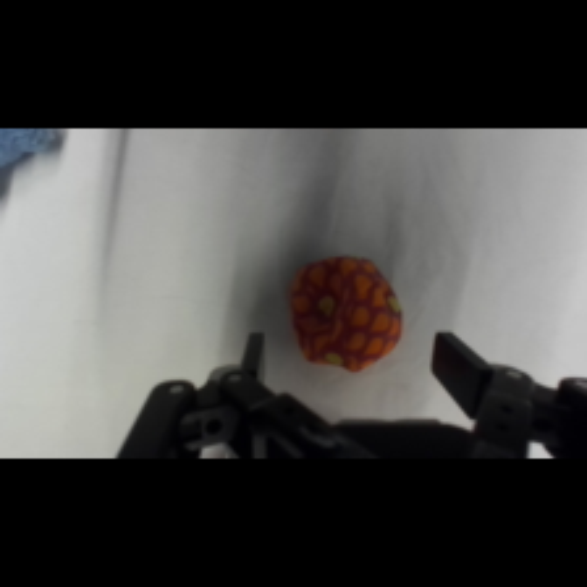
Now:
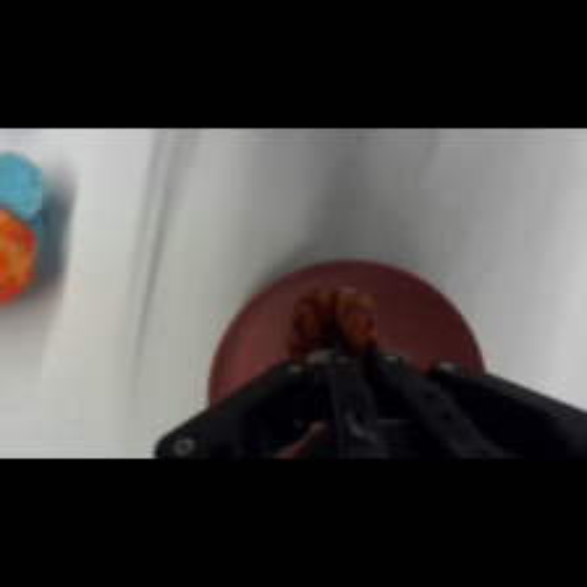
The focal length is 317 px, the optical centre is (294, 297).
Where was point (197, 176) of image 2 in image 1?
[122, 352]
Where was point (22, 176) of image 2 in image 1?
out of view
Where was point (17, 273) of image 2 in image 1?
out of view
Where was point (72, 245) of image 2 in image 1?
out of view
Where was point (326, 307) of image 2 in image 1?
moved
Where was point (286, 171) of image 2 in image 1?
[225, 344]
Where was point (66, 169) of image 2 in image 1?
out of view
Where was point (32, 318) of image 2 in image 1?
out of view
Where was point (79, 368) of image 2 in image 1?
out of view
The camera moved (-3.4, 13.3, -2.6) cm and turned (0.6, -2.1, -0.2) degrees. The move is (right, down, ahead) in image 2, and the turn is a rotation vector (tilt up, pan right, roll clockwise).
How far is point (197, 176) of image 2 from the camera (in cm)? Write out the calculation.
Match in image 1: (122, 352)
Lens distortion: small
Corrected for the turn = (122, 352) rotated by (-0.6, 2.1, 0.2) degrees = (136, 354)
Parallax in y = 354 - 176 = 178 px
Pixels from centre = 354 - 297 = 57 px
Depth = (focal length · move down - pixels from centre · move ahead) / parallax = (317 · 13.3 - 57 · (-2.6)) / 178 = (4216.1 - (-148.2)) / 178 = 4364.3 / 178 = 24.5 cm
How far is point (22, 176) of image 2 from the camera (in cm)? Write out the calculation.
Match in image 1: out of view, so can't triangulate
Estimated depth ≈ 20.3 cm
